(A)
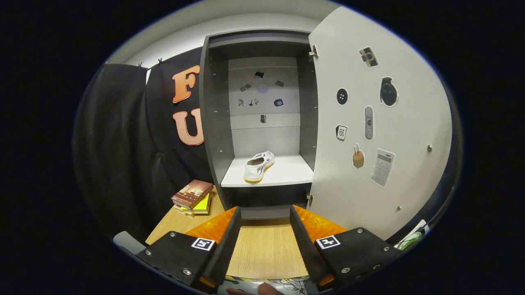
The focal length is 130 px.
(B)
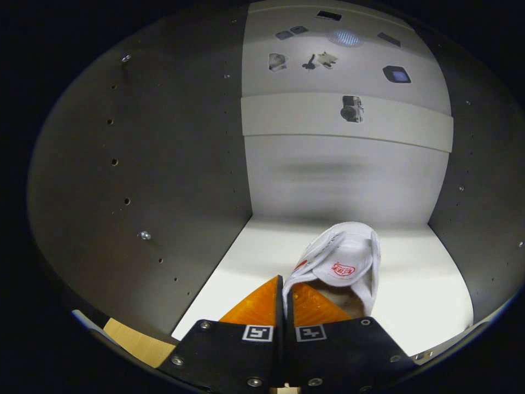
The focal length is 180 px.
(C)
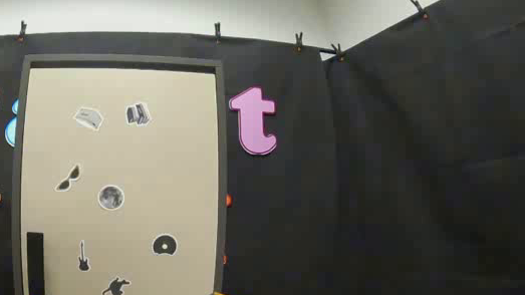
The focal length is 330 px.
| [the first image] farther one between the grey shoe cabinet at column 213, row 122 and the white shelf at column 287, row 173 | The white shelf |
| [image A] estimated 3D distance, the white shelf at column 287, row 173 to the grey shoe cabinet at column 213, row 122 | 32.9 centimeters |
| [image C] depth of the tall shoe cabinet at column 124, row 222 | 47.1 centimeters |
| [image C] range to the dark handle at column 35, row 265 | 38.6 centimeters |
